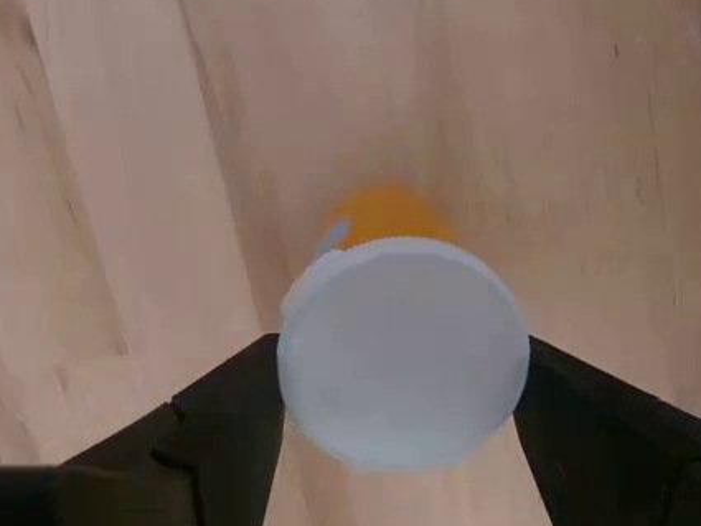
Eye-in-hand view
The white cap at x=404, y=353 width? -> Roughly 4.3 centimeters.
